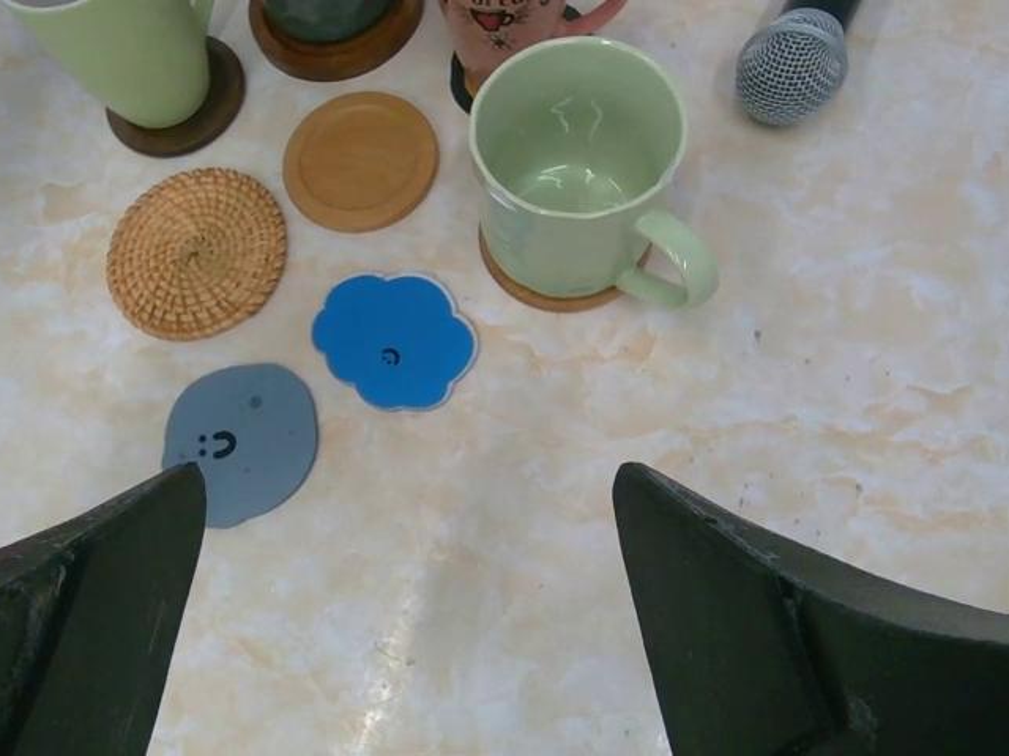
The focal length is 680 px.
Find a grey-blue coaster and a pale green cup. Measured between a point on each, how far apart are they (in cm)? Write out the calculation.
Grey-blue coaster: pixel (243, 413), depth ≈ 35.9 cm
Pale green cup: pixel (577, 118), depth ≈ 31.6 cm
Offset in the image plane ≈ 21.7 cm
Depth offset = 35.9 - 31.6 = 4.3 cm
Total distance = √(offset in the image plane² + depth offset²) = √(21.7² + 4.3²) = 22.1 cm
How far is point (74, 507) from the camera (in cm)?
35.8
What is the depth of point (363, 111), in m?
0.398
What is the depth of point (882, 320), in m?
0.330
